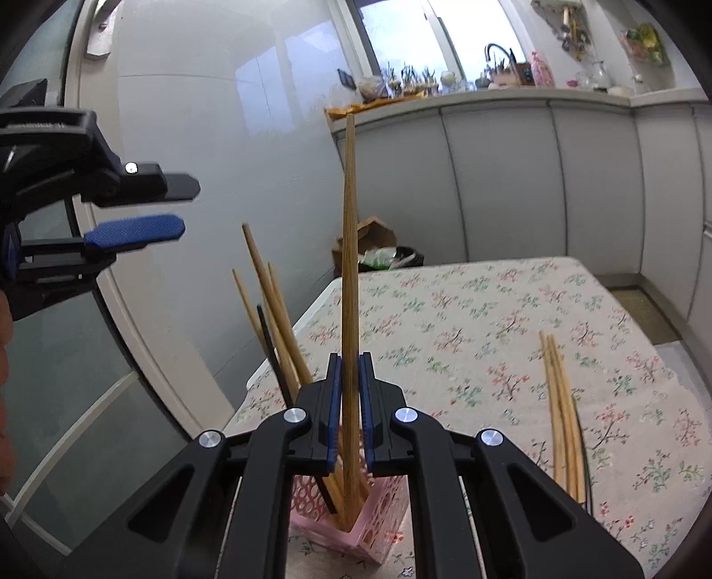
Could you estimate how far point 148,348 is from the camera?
0.236m

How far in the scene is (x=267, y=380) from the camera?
36.5 cm

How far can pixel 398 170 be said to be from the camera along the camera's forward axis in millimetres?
899

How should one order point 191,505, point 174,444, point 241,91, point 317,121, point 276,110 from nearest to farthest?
point 191,505, point 174,444, point 241,91, point 276,110, point 317,121

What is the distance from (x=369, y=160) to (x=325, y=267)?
0.444 m

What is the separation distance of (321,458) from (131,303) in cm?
27.4

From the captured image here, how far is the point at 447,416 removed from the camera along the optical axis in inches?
9.93

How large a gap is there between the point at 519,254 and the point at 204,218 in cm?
98.4

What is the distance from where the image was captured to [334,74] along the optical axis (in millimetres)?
944

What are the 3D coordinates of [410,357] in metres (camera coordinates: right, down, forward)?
(0.079, 0.083, 0.353)

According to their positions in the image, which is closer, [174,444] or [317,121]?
[174,444]

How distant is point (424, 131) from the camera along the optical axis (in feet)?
2.609

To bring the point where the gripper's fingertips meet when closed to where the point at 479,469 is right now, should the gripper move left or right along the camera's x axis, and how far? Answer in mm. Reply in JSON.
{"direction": "right", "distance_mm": 34}

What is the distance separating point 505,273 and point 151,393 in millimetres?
597

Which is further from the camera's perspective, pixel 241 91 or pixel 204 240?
pixel 241 91

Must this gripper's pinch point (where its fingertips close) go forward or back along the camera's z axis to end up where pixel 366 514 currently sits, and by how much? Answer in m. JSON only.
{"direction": "back", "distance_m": 0.022}

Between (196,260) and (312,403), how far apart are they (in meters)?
0.453

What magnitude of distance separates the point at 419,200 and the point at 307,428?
96.4 cm

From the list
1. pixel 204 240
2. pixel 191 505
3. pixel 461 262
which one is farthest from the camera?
pixel 461 262

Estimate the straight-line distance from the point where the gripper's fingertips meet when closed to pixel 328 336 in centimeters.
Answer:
31.5

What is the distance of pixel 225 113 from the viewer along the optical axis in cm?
46.8

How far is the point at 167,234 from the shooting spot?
0.124 m

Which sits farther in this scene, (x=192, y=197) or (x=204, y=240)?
(x=204, y=240)

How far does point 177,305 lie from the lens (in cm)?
40.0

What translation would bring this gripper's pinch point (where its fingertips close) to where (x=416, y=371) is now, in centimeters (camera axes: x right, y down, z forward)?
(8.1, 5.8, 19.8)

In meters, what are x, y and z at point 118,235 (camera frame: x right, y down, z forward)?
(-0.121, -0.031, 0.101)

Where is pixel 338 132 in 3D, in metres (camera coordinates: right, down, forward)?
(-0.046, -0.611, 0.900)
